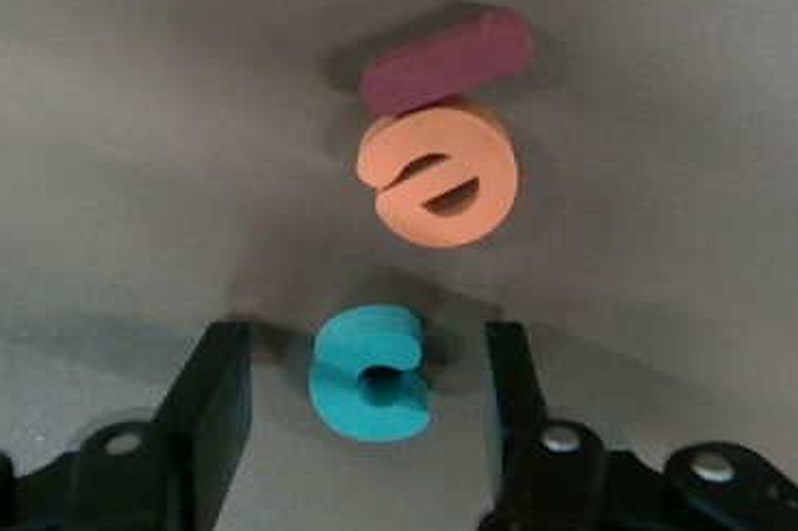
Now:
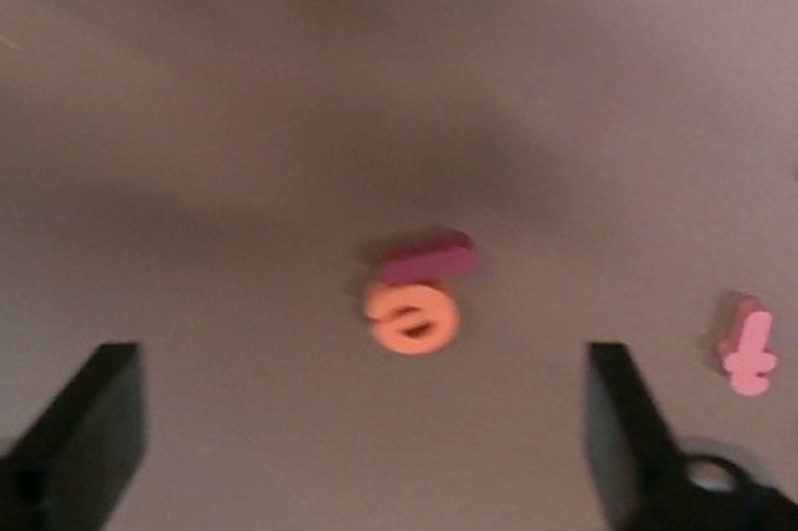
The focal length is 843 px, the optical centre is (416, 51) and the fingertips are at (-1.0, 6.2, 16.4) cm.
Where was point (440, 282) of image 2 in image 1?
[477, 100]
